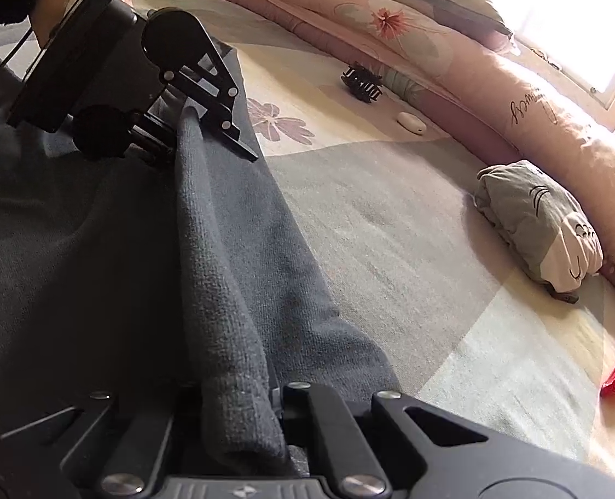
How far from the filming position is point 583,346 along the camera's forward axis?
0.396 m

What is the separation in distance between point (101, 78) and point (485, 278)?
1.254ft

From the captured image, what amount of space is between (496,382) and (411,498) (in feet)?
0.875

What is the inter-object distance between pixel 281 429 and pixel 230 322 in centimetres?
3.5

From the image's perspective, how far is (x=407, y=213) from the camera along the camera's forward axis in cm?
41.1

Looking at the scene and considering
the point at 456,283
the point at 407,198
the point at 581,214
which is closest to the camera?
the point at 456,283

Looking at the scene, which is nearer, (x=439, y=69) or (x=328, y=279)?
(x=328, y=279)

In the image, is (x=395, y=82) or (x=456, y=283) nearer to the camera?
(x=456, y=283)

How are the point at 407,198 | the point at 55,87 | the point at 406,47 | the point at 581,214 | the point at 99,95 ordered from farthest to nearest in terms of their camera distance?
the point at 406,47, the point at 581,214, the point at 407,198, the point at 99,95, the point at 55,87

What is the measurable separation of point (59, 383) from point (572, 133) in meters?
0.818

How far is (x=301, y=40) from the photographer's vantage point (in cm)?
90.9

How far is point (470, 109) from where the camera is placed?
2.372 feet

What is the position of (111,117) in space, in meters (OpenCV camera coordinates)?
(-0.132, -0.095, 0.249)

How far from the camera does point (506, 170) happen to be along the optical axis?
489 mm

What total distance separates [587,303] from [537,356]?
25.2cm

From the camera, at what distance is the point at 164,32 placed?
0.223 m

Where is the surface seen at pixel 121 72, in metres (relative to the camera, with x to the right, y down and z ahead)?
(-0.117, -0.119, 0.229)

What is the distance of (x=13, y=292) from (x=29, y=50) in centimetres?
40.4

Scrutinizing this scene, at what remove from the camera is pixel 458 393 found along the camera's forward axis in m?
0.253

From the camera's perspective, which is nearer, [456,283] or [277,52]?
[456,283]

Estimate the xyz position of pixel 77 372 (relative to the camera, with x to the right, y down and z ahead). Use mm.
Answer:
(-102, 55, 155)

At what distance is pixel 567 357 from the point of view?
0.363m

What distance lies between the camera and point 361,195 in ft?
1.304
